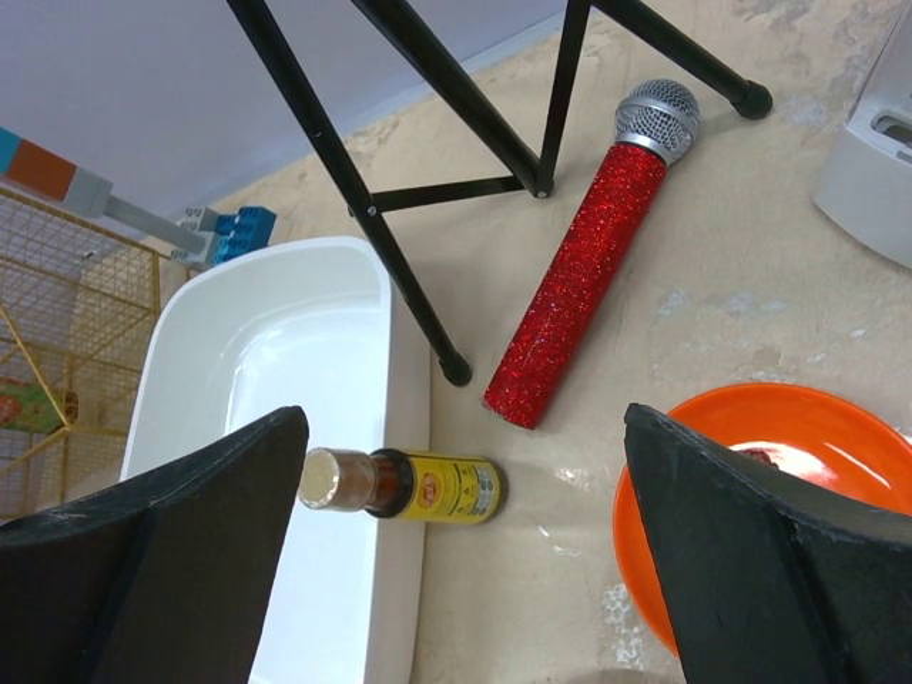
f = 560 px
[request] gripper has to go right for the bottle at column 391, row 483? (yes/no)
[reply] no
[request] Does the white metronome at column 862, row 193 lie left or right of the jaws? Tell me briefly.
[reply] My answer: right.
[request] how much left or right till im lined up with the red glitter microphone at column 657, row 120
Tell me briefly.
[reply] 11.3 cm right, more or less.
